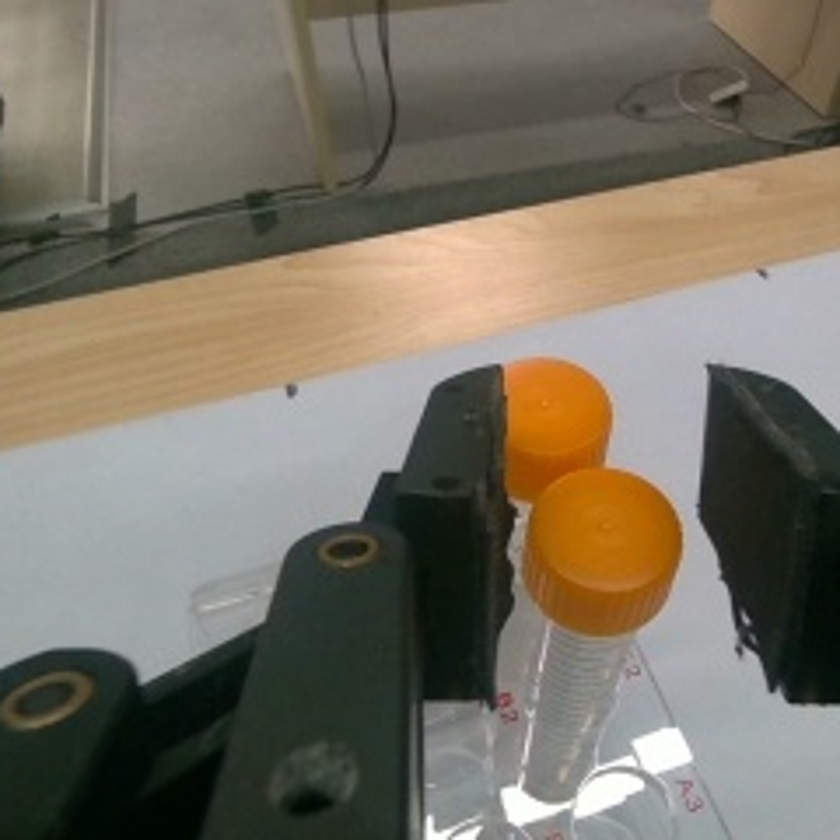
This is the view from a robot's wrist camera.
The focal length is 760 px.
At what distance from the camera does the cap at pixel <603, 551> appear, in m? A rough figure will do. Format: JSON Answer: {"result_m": 0.09}
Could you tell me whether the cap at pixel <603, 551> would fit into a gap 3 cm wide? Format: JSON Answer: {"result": true}
